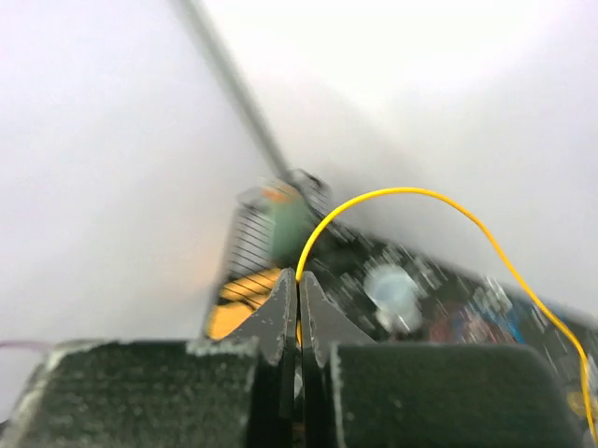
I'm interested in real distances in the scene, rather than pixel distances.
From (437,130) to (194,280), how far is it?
67.3 centimetres

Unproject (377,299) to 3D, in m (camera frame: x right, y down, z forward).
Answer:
(0.145, 0.137, 0.705)

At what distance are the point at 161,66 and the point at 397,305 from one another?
0.665 metres

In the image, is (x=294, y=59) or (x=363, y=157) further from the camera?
(x=363, y=157)

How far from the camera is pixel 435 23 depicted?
16.81 inches

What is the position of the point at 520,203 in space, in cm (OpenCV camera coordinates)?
(31.5, -3.5, 52.4)

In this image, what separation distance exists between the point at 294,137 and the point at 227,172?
185mm

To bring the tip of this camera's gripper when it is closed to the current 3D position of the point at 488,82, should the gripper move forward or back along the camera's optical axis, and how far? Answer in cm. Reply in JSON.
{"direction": "forward", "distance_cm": 28.3}

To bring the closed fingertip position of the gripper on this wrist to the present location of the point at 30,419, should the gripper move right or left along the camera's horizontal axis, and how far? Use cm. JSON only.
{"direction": "left", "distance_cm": 2.1}

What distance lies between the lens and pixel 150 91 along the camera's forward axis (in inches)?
28.84

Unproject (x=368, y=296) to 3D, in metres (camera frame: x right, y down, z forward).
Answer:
(0.141, 0.146, 0.784)

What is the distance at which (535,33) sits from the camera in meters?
0.363

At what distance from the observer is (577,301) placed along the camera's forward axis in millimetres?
586

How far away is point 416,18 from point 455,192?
0.280 metres

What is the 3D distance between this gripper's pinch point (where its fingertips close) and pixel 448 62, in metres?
0.417

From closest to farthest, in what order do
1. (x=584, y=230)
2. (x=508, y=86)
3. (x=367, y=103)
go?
(x=508, y=86) < (x=584, y=230) < (x=367, y=103)

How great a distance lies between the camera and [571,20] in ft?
1.104

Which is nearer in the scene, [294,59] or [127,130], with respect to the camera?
[294,59]

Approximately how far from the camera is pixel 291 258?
653mm

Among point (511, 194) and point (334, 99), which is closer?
point (511, 194)

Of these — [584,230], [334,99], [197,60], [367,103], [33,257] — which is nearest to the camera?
[584,230]

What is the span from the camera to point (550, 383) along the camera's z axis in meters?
0.032

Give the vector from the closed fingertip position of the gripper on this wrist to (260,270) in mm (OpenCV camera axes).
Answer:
(-113, 94, 839)

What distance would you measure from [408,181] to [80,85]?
622 millimetres

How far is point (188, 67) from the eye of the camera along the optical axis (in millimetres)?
761

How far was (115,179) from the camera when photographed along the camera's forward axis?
0.741 metres

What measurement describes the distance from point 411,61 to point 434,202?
0.868ft
